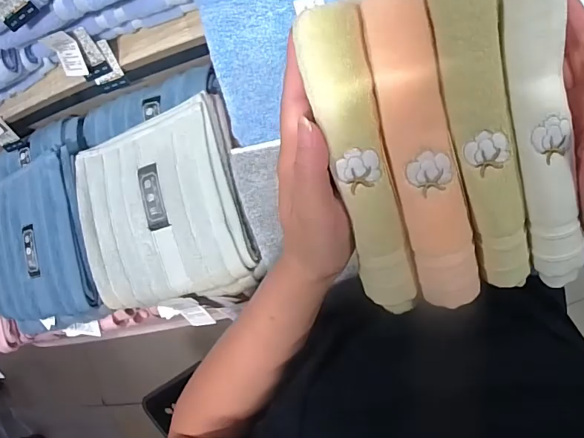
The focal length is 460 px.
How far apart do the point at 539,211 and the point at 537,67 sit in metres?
0.08

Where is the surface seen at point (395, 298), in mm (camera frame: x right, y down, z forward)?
(62, 50, 276)

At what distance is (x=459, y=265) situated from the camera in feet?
0.81

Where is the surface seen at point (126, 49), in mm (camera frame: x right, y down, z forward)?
(-177, -159, 421)

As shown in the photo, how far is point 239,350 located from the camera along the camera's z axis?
12.36 inches

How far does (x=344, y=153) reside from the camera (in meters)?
0.23

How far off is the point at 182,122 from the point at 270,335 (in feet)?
0.74

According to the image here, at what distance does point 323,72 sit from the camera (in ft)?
0.71

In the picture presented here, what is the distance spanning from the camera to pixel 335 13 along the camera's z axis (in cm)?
20.7

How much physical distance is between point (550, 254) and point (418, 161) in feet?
0.32

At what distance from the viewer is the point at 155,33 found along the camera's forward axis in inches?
16.36

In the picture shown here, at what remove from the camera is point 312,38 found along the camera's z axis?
0.685ft

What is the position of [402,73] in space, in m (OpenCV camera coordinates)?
(0.053, -0.072, 0.214)

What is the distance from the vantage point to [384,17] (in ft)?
0.68

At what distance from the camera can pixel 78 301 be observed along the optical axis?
0.45m
